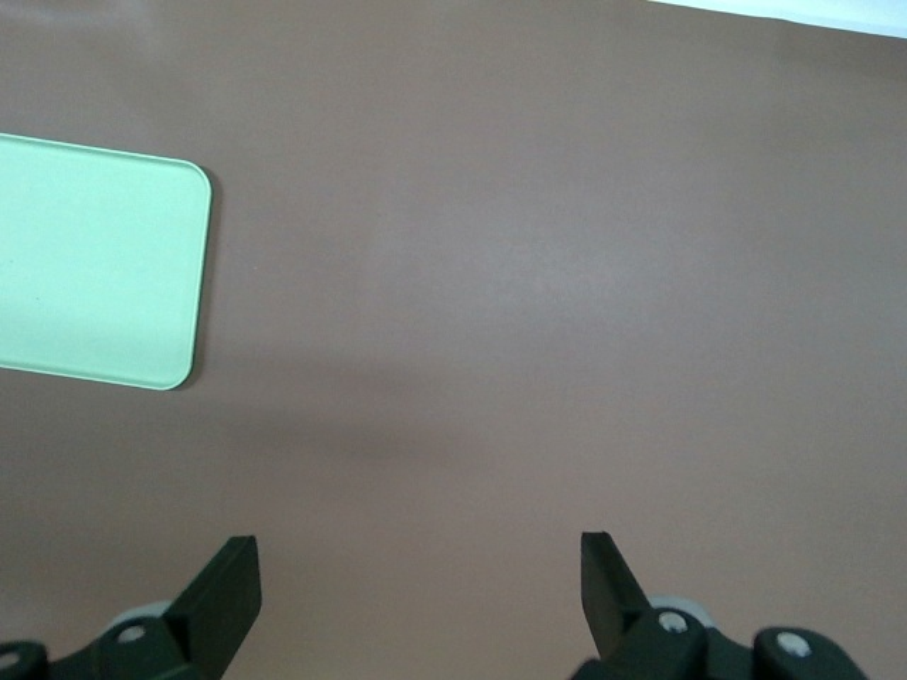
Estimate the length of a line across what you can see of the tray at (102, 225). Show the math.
Actual span ~ 26.5 cm
Opposite edges: (81, 377), (107, 151)
Span in pixels = sqrt((107 - 81)**2 + (377 - 151)**2) = 227 px
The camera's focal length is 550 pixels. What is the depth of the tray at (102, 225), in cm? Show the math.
Depth = focal length * actual span / span in pixels = 550 * 26.5 / 227 = 64.2 cm
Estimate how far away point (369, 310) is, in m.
0.635
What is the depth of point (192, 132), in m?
0.622
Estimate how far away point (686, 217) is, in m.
0.625
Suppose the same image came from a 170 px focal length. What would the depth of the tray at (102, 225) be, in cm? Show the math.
Depth = focal length * actual span / span in pixels = 170 * 26.5 / 227 = 19.8 cm
